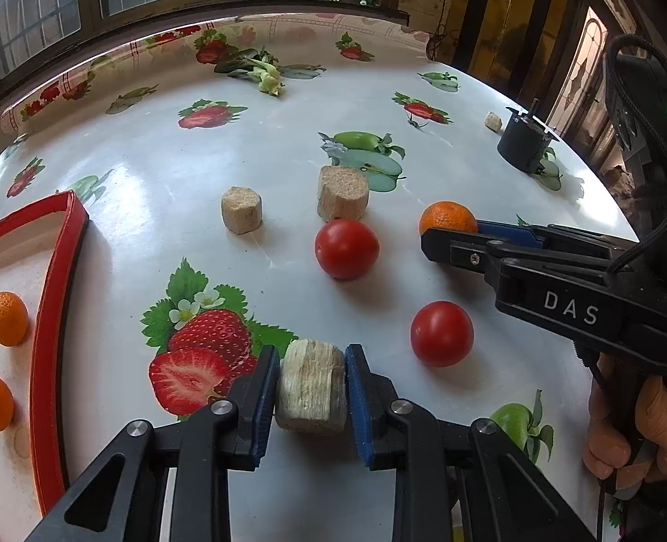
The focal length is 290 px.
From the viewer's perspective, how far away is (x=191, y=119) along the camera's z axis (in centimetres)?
24.5

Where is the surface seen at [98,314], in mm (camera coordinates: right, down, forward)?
(-133, 24, 120)

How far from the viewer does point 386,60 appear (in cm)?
45.9

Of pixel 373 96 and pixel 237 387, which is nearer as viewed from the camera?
pixel 237 387

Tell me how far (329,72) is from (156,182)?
0.331 m

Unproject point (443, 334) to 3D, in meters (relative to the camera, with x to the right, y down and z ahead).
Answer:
(0.050, 0.028, 0.119)

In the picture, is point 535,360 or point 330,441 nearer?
point 330,441

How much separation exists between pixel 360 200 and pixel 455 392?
11.7cm

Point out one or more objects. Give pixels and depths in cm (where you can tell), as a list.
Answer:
- red tray (53,300)
- counter (278,129): 24.0 cm
- beige chunk (311,386): 9.8 cm

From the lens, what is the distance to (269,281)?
0.491 ft

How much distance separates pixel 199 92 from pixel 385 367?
38.2 cm

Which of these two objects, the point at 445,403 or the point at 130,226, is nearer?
the point at 445,403

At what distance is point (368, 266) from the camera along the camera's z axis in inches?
5.96

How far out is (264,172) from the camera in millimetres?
200

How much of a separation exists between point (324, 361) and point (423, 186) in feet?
0.556

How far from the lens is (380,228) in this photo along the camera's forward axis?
0.600 ft

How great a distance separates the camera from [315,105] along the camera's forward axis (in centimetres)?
28.1

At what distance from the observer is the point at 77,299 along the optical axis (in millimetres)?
122
